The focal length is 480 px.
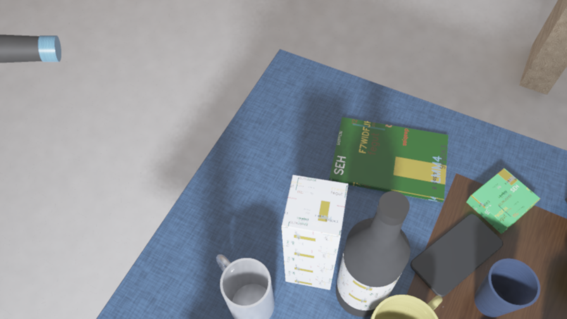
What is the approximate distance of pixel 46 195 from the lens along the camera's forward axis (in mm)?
1908

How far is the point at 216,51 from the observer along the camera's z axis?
2.29 metres

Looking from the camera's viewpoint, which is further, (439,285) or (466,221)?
(466,221)

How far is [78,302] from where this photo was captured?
1.69 m

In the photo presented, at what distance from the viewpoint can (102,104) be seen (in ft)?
7.01

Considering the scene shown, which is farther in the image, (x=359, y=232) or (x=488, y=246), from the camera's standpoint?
(x=488, y=246)

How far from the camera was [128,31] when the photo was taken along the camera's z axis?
2.37m

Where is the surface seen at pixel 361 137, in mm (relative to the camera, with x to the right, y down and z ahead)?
(139, -40, 864)

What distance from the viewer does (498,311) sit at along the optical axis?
2.191 ft

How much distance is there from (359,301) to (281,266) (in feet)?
0.50

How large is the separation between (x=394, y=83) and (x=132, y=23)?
51.69 inches

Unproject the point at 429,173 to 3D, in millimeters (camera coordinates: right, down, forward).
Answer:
(249, 23, 823)

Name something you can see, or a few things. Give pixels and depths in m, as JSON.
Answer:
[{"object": "phone", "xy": [456, 255], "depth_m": 0.749}, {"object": "box", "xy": [312, 230], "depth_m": 0.556}, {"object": "bottle", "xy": [374, 257], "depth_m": 0.537}, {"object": "mug", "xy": [406, 308], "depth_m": 0.659}]

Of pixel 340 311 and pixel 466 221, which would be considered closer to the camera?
pixel 340 311

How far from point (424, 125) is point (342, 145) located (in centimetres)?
16.3

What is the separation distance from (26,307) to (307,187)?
1.51m

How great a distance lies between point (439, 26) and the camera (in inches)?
91.74

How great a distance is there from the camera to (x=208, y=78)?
2.20 meters
